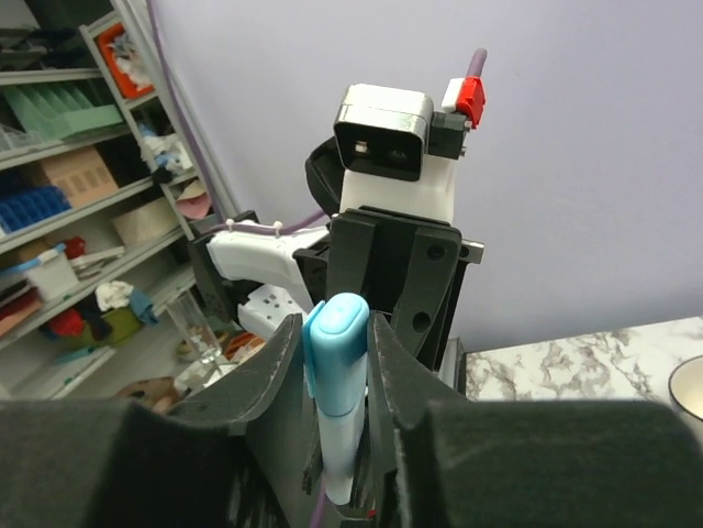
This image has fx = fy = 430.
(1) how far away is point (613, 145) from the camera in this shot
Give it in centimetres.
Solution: approx. 56.4 cm
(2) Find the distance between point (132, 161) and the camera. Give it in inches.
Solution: approx. 97.3 in
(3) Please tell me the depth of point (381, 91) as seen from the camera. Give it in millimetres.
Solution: approx. 192 mm
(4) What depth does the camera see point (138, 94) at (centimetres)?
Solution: approx. 220.1 cm
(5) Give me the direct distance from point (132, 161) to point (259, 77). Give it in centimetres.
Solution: approx. 219.2 cm
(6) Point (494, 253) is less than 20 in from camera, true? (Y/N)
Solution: N
